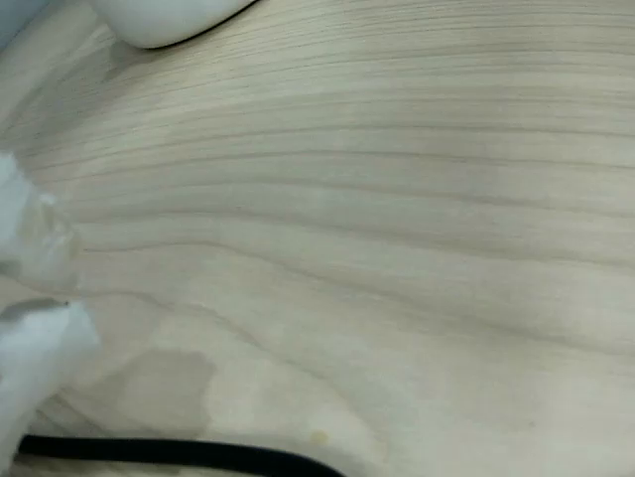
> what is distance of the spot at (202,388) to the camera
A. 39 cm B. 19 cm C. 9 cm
C
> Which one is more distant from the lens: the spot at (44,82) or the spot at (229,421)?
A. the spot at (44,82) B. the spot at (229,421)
A
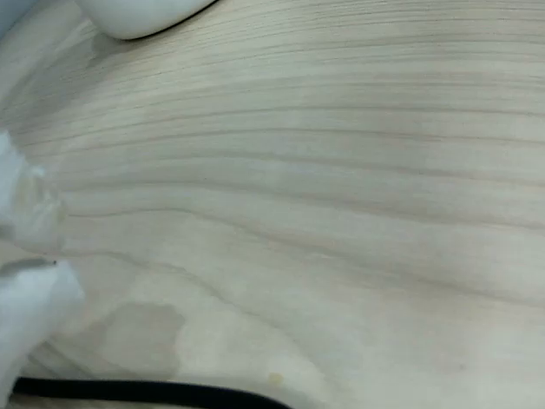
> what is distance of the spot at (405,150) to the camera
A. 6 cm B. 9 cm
B
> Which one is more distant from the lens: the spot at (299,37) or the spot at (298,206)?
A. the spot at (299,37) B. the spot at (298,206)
A
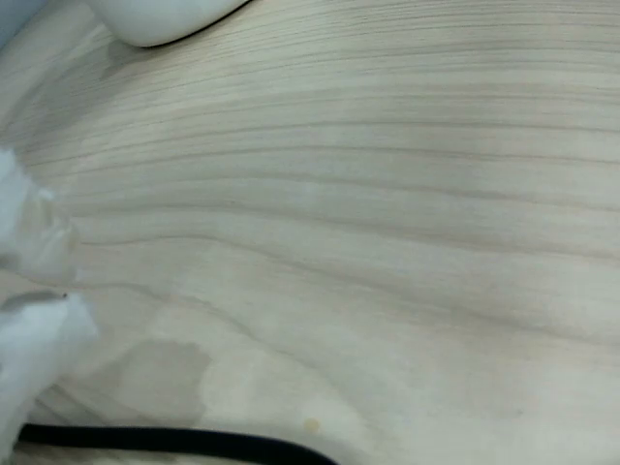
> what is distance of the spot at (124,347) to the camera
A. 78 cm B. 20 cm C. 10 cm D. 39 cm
C
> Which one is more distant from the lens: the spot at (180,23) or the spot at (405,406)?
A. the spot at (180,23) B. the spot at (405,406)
A
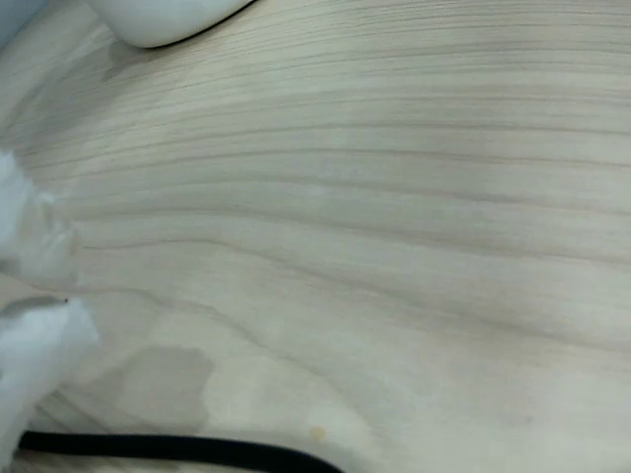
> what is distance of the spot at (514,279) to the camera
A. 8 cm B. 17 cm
A
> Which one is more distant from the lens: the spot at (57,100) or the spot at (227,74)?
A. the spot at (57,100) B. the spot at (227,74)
A
